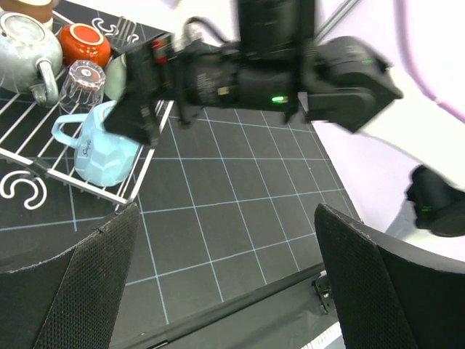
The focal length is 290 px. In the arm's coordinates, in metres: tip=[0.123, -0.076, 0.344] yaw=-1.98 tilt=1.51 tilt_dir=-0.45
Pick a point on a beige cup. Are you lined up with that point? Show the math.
Beige cup: pixel (115, 72)
Spot straight below the gripper: (94, 313)
Gap right in the image ~ -0.077 m (measured in the arm's xy plane; from this camera angle, the point appears right of the landing spot)
Gap up in the image ~ 0.359 m
Image right, in the arm's axes = (cos(yaw), sin(yaw)) = (cos(-1.98), sin(-1.98)) = (-0.398, -0.917)
Image up, in the arm's axes = (-sin(yaw), cos(yaw)) = (0.917, -0.398)
Move = gap right * image right + gap up * image up = -0.077 * (-0.398, -0.917) + 0.359 * (0.917, -0.398) = (0.360, -0.072) m
New position = tip + move = (0.123, -0.076) + (0.360, -0.072) = (0.483, -0.148) m
Length of the move = sqrt(0.360**2 + (-0.072)**2) = 0.367 m
Lined up (within 0.02 m)? 0.367 >= 0.02, so no
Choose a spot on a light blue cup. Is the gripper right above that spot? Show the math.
Light blue cup: pixel (104, 154)
Spot straight below the gripper: (94, 313)
Gap right in the image ~ -0.054 m (measured in the arm's xy plane; from this camera angle, the point appears right of the landing spot)
Gap up in the image ~ 0.163 m
Image right, in the arm's axes = (cos(yaw), sin(yaw)) = (cos(-1.98), sin(-1.98)) = (-0.398, -0.917)
Image up, in the arm's axes = (-sin(yaw), cos(yaw)) = (0.917, -0.398)
Move = gap right * image right + gap up * image up = -0.054 * (-0.398, -0.917) + 0.163 * (0.917, -0.398) = (0.171, -0.015) m
New position = tip + move = (0.123, -0.076) + (0.171, -0.015) = (0.294, -0.091) m
Length of the move = sqrt(0.171**2 + (-0.015)**2) = 0.172 m
Lined up (within 0.02 m)? 0.172 >= 0.02, so no
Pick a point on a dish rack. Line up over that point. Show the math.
Dish rack: pixel (39, 166)
Spot straight below the gripper: (94, 313)
Gap right in the image ~ -0.120 m
Gap up in the image ~ 0.149 m
Image right, in the arm's axes = (cos(yaw), sin(yaw)) = (cos(-1.98), sin(-1.98)) = (-0.398, -0.917)
Image up, in the arm's axes = (-sin(yaw), cos(yaw)) = (0.917, -0.398)
Move = gap right * image right + gap up * image up = -0.120 * (-0.398, -0.917) + 0.149 * (0.917, -0.398) = (0.184, 0.051) m
New position = tip + move = (0.123, -0.076) + (0.184, 0.051) = (0.307, -0.025) m
Length of the move = sqrt(0.184**2 + 0.051**2) = 0.191 m
Already lined up (within 0.02 m)? 0.191 >= 0.02, so no
